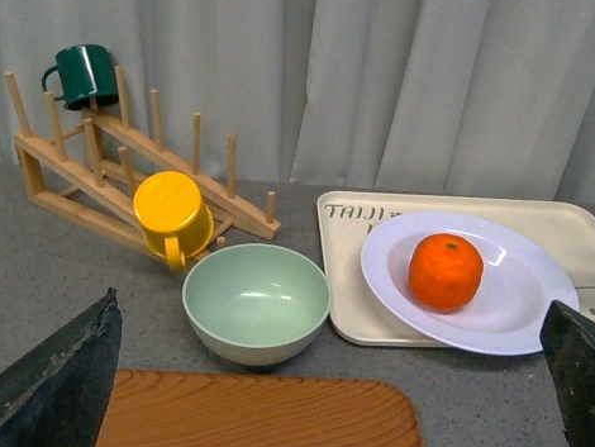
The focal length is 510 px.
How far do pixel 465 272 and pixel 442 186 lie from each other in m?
0.268

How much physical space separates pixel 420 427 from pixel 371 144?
41.6 cm

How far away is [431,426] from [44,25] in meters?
0.653

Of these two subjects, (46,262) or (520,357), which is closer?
(520,357)

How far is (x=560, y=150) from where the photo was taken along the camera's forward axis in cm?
71.3

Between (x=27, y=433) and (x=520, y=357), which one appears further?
(x=520, y=357)

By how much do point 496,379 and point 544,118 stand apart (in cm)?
38.5

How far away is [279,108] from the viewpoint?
692mm

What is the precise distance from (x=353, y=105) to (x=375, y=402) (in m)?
0.406

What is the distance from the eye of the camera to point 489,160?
72.3 cm

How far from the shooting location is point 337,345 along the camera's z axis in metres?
0.491

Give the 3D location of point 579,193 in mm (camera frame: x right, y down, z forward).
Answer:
(424, -46, 769)

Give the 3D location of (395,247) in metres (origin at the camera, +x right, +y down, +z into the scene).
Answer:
(0.116, 0.028, 0.602)

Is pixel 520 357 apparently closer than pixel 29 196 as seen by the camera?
Yes

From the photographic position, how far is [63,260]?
1.870 feet

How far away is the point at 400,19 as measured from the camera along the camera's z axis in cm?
63.7

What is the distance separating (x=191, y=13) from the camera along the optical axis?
627 mm

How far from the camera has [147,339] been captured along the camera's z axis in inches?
18.80

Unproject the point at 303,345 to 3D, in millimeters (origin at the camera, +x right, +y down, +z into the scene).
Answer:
(5, 104, 434)

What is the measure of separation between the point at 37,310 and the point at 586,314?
58.3cm

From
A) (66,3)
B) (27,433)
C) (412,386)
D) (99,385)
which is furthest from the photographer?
(66,3)

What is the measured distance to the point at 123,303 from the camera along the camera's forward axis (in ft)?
1.704

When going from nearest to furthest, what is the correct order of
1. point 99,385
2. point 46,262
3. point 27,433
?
point 27,433, point 99,385, point 46,262
